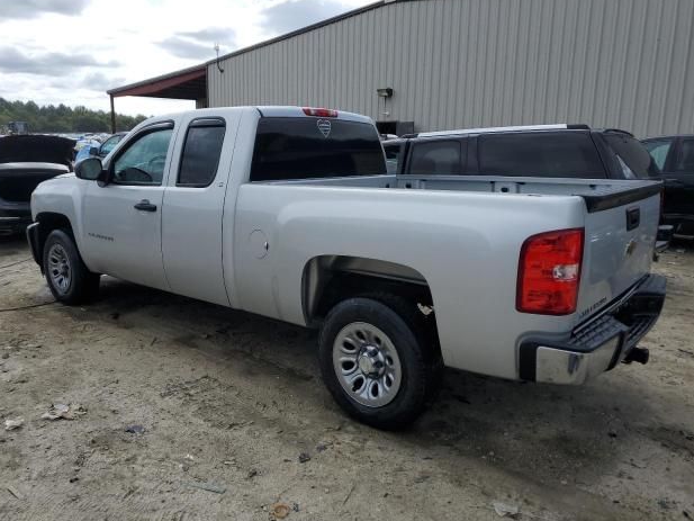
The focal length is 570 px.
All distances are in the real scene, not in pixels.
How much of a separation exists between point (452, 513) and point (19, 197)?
854 centimetres

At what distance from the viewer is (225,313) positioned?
220 inches

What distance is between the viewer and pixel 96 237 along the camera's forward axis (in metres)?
5.14

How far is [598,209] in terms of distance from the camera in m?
2.68

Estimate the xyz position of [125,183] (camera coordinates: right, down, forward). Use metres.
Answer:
(-1.89, -0.65, 4.84)

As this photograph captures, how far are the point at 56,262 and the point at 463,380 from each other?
4.24m

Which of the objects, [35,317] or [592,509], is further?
[35,317]

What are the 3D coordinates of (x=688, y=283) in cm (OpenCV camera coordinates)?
(411, 27, 690)

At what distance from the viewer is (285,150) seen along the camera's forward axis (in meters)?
4.13

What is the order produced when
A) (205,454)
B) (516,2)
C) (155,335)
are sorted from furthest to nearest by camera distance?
(516,2), (155,335), (205,454)

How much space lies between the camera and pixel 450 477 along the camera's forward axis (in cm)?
293

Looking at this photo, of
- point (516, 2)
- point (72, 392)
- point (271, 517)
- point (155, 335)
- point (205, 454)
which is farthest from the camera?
point (516, 2)

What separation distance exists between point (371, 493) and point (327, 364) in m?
0.90

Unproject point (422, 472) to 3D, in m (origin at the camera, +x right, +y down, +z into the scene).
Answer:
(0.39, 1.10, 2.98)

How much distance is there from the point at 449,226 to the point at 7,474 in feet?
8.47

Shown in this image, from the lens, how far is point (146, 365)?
4.32 metres

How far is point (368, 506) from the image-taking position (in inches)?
106

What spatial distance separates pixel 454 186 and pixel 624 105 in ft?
27.0

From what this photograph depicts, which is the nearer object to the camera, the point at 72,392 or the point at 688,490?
the point at 688,490

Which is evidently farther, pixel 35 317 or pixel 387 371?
pixel 35 317

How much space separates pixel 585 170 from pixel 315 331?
3.16 m

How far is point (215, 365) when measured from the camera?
434 centimetres

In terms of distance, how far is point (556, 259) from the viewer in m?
2.56
